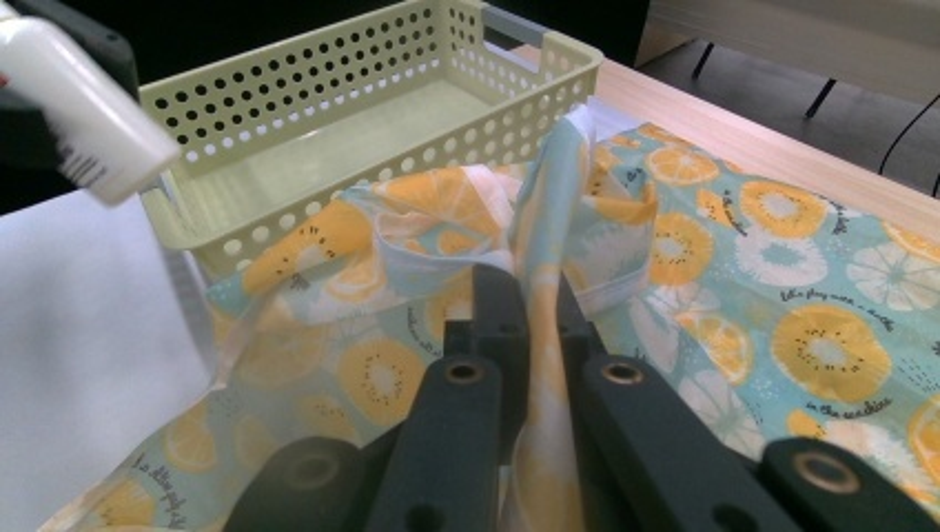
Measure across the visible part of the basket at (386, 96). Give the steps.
Actual size: about 29.4 cm
Opposite edges: (142, 197), (560, 36)
Size in pixels = sqrt((560 - 142)^2 + (197 - 36)^2) = 448 px
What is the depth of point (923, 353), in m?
0.230
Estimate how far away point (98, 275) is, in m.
0.343
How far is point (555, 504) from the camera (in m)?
0.072
